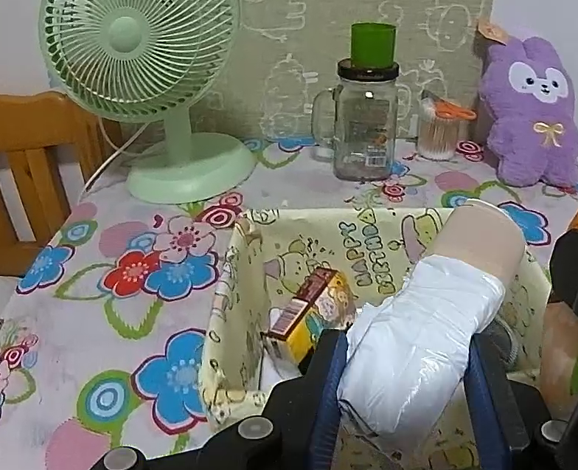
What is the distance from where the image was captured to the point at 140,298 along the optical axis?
392 mm

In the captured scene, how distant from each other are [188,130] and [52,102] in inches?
10.33

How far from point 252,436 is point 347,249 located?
24.7cm

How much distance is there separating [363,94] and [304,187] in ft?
0.423

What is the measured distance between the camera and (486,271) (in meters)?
0.125

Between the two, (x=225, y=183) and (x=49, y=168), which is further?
(x=49, y=168)

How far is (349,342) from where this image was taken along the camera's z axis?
0.114 m

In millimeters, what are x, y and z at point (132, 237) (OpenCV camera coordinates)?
(-172, 4, 473)

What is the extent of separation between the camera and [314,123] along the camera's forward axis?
0.642 meters

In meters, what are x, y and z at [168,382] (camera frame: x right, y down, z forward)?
(-0.093, 0.107, 0.317)

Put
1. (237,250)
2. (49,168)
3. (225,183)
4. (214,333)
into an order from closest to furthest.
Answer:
(214,333)
(237,250)
(225,183)
(49,168)

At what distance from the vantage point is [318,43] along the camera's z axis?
0.588 metres

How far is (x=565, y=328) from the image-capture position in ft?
0.304

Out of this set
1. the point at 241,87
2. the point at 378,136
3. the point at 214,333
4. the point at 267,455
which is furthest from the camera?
the point at 241,87

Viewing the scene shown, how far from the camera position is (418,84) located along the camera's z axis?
60.8 centimetres

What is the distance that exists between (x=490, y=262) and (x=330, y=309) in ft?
0.581

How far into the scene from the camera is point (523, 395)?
0.080m

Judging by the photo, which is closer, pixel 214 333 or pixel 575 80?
pixel 214 333

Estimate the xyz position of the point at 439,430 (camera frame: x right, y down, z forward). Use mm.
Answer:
(69, 97, 200)

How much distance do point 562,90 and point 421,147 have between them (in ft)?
0.691

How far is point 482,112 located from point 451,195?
0.198 metres

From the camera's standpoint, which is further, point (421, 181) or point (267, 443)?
point (421, 181)

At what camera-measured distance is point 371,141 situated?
19.91 inches
